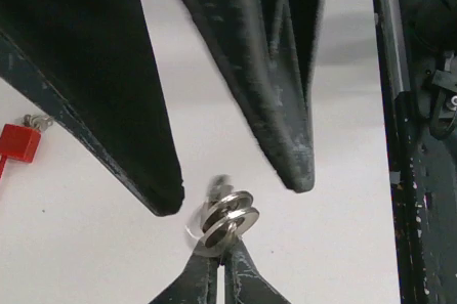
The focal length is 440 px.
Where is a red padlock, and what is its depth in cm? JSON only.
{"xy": [15, 141], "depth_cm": 42.3}
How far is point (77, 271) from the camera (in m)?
0.408
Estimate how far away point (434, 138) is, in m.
0.434
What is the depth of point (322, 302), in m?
0.402
